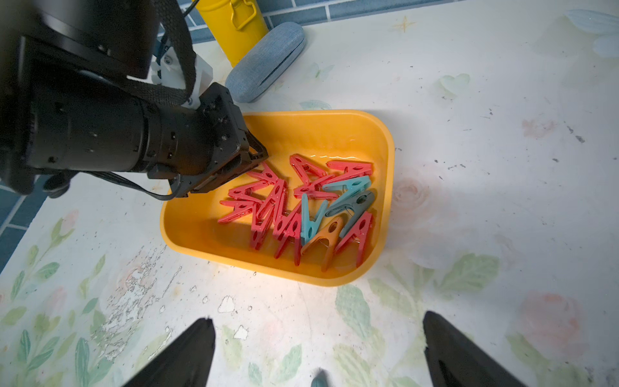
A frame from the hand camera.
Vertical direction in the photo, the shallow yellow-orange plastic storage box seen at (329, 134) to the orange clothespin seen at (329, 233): down.
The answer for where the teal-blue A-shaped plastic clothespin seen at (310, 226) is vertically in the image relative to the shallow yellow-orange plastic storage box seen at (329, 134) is down.
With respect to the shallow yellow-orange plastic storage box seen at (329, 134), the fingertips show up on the left side of the frame.
